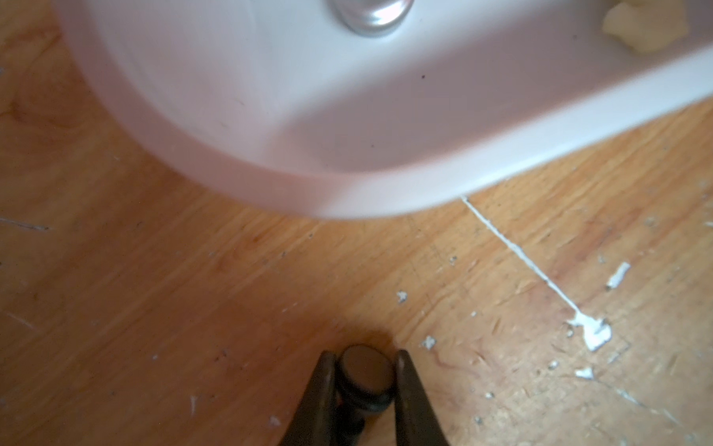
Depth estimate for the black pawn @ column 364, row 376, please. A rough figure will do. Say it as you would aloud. Nine centimetres.
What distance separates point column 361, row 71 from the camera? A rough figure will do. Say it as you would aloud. Ten centimetres.
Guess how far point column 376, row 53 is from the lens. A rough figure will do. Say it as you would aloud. Ten centimetres.
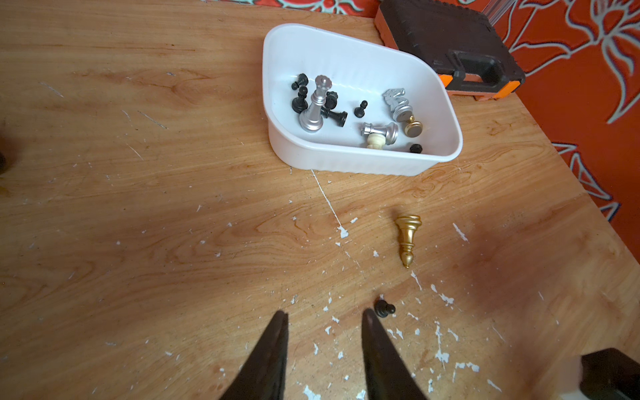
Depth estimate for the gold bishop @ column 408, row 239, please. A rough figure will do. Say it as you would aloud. Twenty-six centimetres.
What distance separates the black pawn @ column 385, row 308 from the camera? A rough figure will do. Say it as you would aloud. Twenty-two centimetres.
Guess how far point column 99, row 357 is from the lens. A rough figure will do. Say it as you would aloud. Sixteen centimetres.
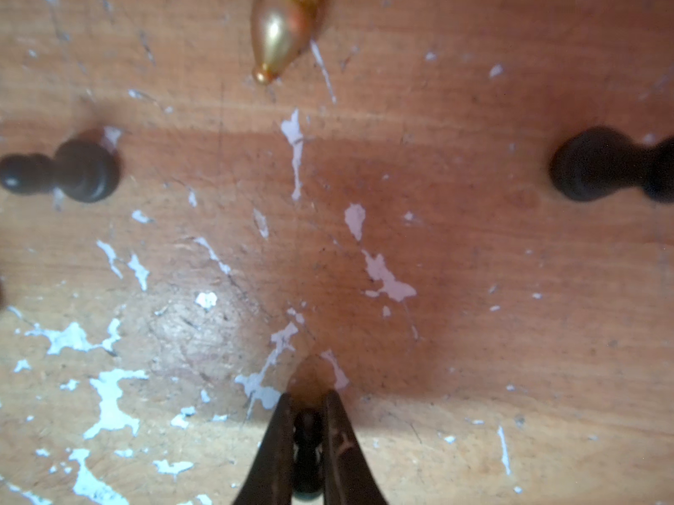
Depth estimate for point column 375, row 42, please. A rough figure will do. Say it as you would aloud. Seven centimetres.
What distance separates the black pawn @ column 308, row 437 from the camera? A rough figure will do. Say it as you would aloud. Nine centimetres.
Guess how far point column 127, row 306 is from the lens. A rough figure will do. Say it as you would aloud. Eight centimetres.
